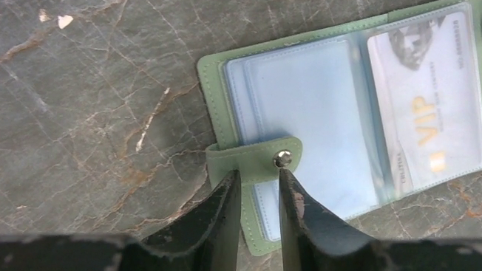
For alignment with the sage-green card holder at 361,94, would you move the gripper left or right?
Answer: right
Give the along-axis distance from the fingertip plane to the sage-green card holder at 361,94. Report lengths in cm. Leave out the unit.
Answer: 3.9
